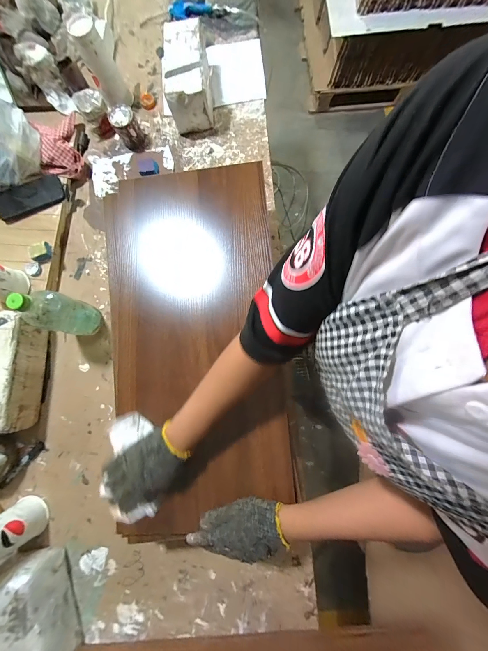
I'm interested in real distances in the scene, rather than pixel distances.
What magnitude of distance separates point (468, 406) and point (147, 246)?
0.549 m

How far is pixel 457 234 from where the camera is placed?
15.2 centimetres

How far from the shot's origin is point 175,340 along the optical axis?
0.496 metres

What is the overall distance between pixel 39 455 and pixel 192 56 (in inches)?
40.96

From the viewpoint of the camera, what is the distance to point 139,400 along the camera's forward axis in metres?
0.469

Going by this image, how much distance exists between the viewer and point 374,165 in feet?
0.556

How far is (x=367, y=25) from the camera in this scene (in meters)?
1.299

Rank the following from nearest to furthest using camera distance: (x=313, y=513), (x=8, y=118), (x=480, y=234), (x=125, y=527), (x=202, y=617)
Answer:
(x=480, y=234), (x=313, y=513), (x=125, y=527), (x=202, y=617), (x=8, y=118)

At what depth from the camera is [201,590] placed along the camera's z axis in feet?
1.703

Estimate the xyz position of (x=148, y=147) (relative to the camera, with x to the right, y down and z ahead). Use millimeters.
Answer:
(-276, -512, 726)

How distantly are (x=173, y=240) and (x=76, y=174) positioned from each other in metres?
0.436

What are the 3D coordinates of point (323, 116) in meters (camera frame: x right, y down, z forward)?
(0.534, -1.400, 1.696)

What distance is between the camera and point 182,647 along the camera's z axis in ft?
1.589

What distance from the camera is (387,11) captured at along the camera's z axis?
4.134 ft

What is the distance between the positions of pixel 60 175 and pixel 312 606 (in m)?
1.178

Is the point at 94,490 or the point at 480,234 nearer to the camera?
the point at 480,234

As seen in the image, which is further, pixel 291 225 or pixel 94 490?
pixel 291 225

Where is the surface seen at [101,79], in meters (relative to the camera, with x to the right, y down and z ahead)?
(-0.377, -0.652, 0.669)

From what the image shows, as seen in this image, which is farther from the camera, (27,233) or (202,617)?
(27,233)

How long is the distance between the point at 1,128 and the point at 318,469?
1.684 m

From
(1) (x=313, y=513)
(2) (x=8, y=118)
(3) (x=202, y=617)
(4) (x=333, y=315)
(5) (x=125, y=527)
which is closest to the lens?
(4) (x=333, y=315)

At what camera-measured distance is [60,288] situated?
0.670 m

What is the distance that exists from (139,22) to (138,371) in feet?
3.788
